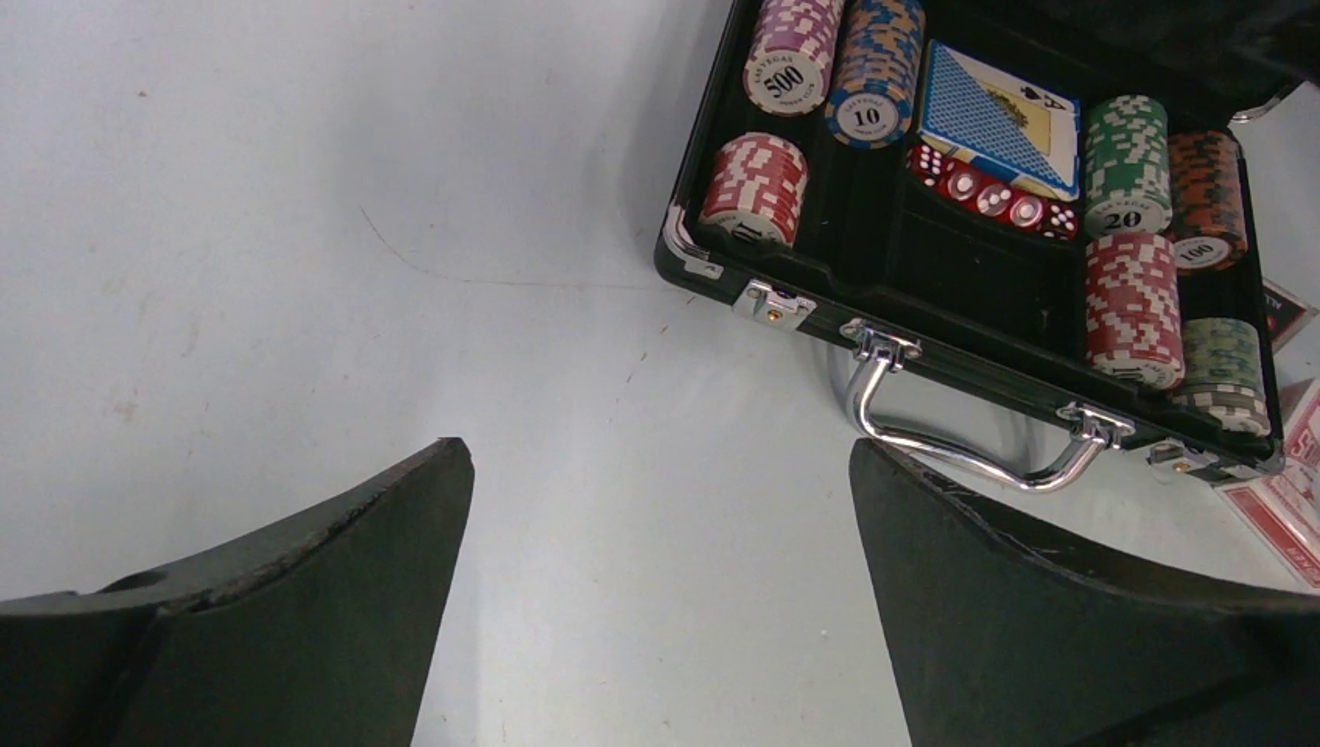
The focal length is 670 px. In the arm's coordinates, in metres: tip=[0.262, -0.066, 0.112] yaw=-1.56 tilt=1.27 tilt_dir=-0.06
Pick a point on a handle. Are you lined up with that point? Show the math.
Handle: at (886, 350)
Spot straight below the gripper: (587, 528)
Offset right in the image ~ 0.113 m
Offset up in the image ~ 0.069 m
Image right, in the arm's axes = (cos(yaw), sin(yaw)) = (cos(-1.56), sin(-1.56)) = (0.011, -1.000)
Image up, in the arm's axes = (-sin(yaw), cos(yaw)) = (1.000, 0.011)
Move = offset right * image right + offset up * image up = 0.113 * (0.011, -1.000) + 0.069 * (1.000, 0.011) = (0.070, -0.112) m
Goal = tip + move = (0.262, -0.066) + (0.070, -0.112) = (0.332, -0.178) m
Distance to move = sqrt(0.070**2 + (-0.112)**2) = 0.132 m
Lined up (within 0.02 m)? 0.132 >= 0.02, so no
